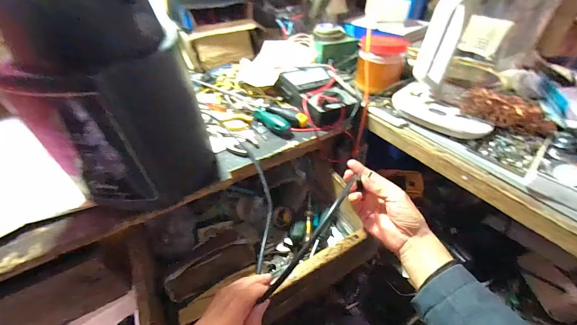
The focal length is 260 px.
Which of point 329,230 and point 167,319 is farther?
point 329,230

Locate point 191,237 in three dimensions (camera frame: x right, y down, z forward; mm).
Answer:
(-190, 146, 501)

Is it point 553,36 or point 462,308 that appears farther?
point 553,36

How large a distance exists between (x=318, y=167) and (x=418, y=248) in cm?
28.0

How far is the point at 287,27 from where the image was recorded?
2.110ft

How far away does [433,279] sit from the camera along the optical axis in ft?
1.103

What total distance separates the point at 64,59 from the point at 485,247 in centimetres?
90.1

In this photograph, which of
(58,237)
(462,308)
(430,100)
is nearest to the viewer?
(462,308)

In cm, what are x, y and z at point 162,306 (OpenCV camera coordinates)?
(-19.5, 22.4, 39.8)

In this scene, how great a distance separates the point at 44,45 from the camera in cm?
25.2

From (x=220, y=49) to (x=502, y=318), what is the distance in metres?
0.722

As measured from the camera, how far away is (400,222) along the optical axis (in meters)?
0.374

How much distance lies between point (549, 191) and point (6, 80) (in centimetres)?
63.6

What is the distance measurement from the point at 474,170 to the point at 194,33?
25.86 inches

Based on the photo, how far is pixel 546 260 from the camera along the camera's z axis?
58.2 cm

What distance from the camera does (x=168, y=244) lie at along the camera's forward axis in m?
0.474

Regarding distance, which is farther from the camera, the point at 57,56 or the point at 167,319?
the point at 167,319

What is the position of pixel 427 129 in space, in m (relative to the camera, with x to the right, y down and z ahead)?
(0.248, -0.059, 0.456)

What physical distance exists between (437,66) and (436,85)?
0.113 ft

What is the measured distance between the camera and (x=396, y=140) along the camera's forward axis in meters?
0.494

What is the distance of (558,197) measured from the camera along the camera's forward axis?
1.071 ft

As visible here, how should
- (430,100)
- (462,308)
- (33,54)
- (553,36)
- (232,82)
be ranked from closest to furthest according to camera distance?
(33,54), (462,308), (430,100), (232,82), (553,36)

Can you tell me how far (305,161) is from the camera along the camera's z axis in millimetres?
578
